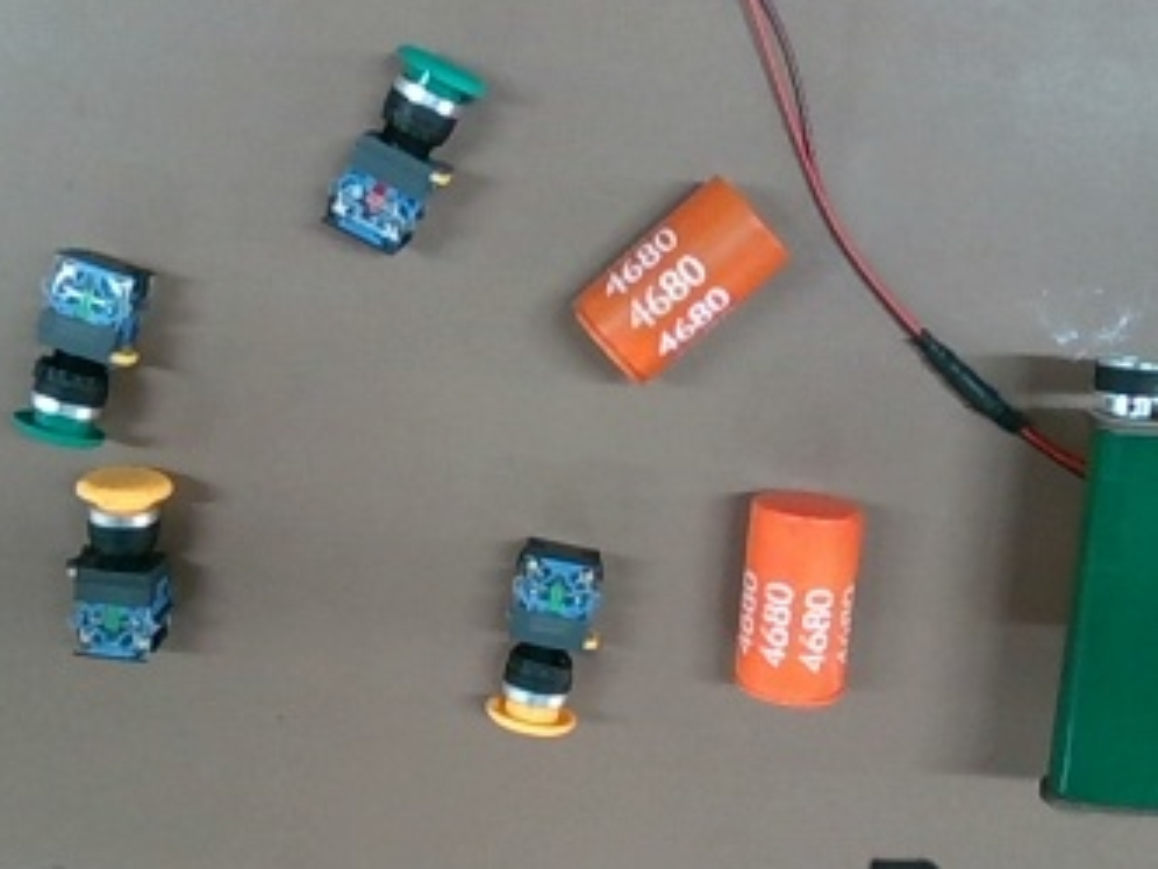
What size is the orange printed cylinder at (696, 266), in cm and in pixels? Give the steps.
True size ≈ 7.8 cm
Edges: (605, 347), (756, 213)
Size in the image = sqrt((756 - 605)^2 + (347 - 213)^2) = 202 px
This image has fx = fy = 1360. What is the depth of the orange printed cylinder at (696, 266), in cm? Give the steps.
Depth = focal length * true size / size in the image = 1360 * 7.8 / 202 = 52.5 cm
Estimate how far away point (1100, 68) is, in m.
0.548
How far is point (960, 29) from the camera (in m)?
0.547
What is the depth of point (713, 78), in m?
0.554
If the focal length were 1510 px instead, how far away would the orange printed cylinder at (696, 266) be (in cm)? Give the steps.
Depth = focal length * true size / size in the image = 1510 * 7.8 / 202 = 58.3 cm
